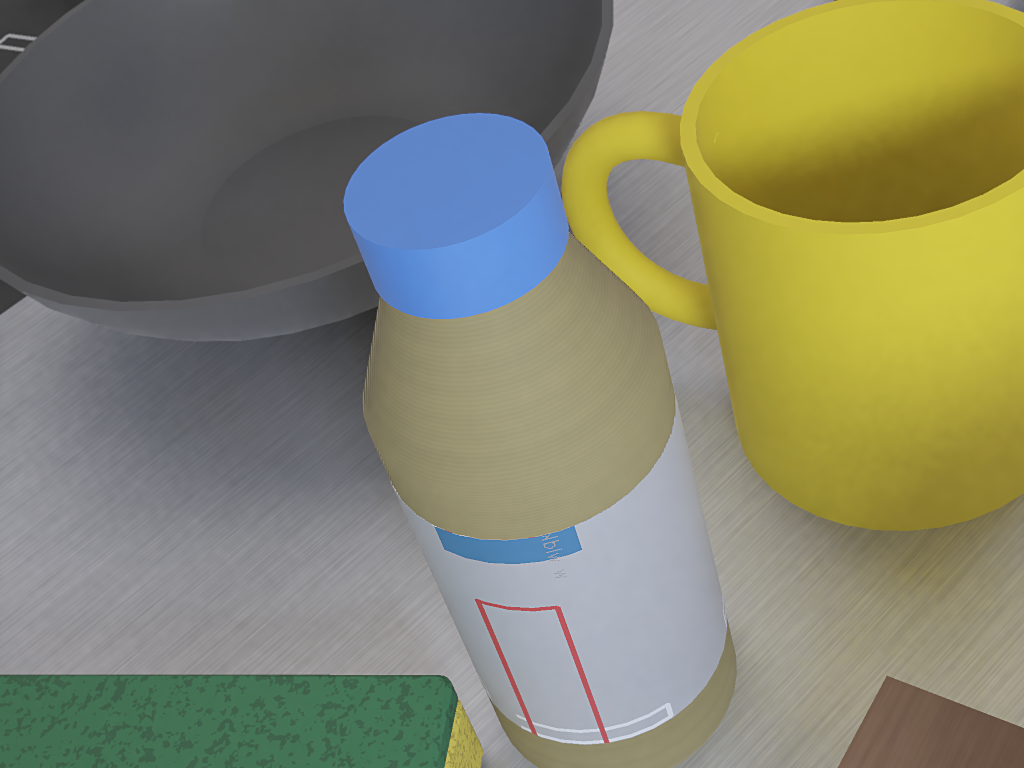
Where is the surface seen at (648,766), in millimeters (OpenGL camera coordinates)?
(25, -71, -278)

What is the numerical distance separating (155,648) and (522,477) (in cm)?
14.4

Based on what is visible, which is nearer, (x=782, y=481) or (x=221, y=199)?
(x=782, y=481)

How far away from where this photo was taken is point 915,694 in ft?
0.854

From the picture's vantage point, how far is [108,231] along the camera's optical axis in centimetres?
42.6

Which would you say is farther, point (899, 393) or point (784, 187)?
point (784, 187)

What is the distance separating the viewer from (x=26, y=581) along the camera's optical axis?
14.00 inches

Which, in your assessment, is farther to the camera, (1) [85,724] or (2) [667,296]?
(2) [667,296]

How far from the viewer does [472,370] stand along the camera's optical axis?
21.5cm

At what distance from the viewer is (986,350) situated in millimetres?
272

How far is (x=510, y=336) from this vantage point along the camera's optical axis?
213 mm

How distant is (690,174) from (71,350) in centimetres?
20.8

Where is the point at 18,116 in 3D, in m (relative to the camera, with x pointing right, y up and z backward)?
(-0.141, 0.077, -0.430)

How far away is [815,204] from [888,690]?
11.6cm

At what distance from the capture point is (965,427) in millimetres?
285

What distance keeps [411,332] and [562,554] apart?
4.4 cm

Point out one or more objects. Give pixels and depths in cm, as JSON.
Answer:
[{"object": "bowl", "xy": [249, 145], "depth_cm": 45.5}]

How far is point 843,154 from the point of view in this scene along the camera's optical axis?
323 mm
